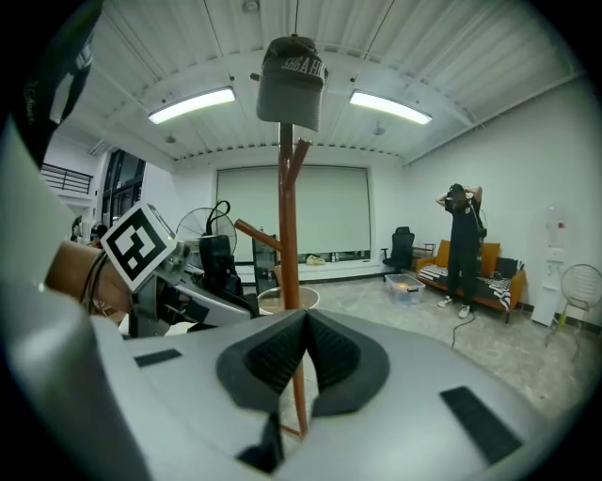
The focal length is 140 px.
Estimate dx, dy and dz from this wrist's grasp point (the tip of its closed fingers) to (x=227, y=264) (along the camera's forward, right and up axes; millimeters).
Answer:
(72, -102, 18)

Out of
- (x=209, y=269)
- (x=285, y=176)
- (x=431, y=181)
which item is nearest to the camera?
(x=209, y=269)

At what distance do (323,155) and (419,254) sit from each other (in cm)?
307.4

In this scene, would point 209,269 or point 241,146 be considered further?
point 241,146

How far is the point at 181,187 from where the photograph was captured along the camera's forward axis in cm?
262.7

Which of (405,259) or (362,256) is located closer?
(405,259)

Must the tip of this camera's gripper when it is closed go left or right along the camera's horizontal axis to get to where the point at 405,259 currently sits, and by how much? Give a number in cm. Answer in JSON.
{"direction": "right", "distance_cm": 214.9}

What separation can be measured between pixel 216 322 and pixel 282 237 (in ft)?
0.549

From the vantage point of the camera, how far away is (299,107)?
0.676 feet

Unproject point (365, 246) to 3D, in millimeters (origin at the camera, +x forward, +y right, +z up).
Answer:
(3296, 1436, -189)

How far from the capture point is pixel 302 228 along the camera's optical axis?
312.1cm

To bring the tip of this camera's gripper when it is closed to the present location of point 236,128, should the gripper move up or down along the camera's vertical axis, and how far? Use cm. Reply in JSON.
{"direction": "up", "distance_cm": 200.2}

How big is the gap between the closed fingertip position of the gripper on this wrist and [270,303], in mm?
1502

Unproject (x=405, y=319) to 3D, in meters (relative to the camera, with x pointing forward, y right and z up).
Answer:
(1.380, 1.213, -0.990)

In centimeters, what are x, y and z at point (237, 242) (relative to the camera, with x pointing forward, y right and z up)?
(297.9, -153.3, -9.0)

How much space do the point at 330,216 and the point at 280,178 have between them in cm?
301.4

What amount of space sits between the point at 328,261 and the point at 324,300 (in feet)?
3.926

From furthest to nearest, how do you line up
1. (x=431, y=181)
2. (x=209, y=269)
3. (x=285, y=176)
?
(x=431, y=181)
(x=285, y=176)
(x=209, y=269)

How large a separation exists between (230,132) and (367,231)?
357.8 centimetres

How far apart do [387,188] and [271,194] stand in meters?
2.724

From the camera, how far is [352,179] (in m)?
3.195

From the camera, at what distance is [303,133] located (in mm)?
2352

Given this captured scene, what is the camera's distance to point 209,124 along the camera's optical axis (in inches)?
67.48

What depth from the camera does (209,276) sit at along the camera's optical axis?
164mm

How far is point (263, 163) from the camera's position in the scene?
2822 mm

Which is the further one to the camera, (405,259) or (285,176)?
(405,259)

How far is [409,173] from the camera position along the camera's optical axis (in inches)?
115.44
